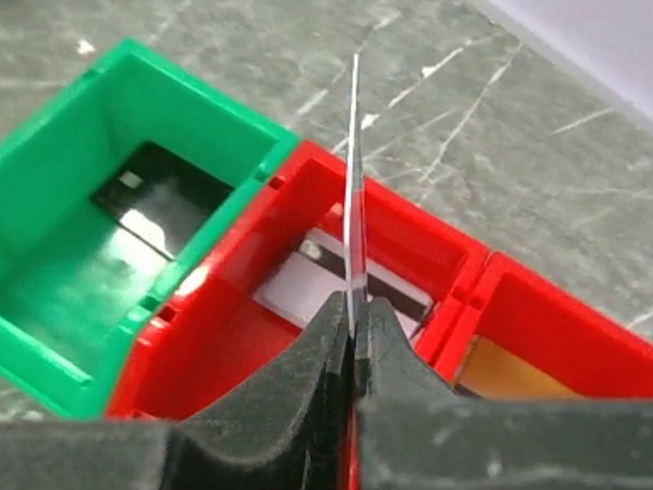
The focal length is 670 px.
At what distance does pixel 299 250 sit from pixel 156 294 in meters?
0.11

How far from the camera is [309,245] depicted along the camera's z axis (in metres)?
0.41

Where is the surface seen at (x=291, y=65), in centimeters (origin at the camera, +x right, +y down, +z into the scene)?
(-2.6, -13.5, 49.8)

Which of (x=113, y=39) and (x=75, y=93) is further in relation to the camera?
(x=113, y=39)

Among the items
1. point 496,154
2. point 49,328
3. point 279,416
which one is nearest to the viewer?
point 279,416

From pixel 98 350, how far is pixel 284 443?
1.100 ft

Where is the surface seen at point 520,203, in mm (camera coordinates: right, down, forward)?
(139, -30, 463)

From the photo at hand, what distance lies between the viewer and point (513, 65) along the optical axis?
52.7 cm

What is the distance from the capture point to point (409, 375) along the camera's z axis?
9.5cm

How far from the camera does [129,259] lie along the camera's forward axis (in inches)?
16.05

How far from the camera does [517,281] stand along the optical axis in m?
0.34

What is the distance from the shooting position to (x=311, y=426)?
0.08m

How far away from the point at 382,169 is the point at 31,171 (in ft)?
0.72

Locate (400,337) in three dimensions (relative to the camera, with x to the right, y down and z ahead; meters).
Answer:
(0.013, 0.016, 0.115)

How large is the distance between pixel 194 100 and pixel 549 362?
25.4cm

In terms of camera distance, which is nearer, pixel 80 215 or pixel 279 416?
pixel 279 416

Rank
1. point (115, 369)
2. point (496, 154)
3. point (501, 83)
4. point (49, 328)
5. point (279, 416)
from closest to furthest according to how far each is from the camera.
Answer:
1. point (279, 416)
2. point (115, 369)
3. point (49, 328)
4. point (496, 154)
5. point (501, 83)

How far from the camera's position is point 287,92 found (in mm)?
485

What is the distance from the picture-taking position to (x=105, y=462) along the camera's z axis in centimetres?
3.3

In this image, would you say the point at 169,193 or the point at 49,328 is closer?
the point at 49,328

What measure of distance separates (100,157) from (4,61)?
0.403 ft

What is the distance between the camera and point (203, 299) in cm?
32.7

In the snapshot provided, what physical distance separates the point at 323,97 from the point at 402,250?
16.0 cm
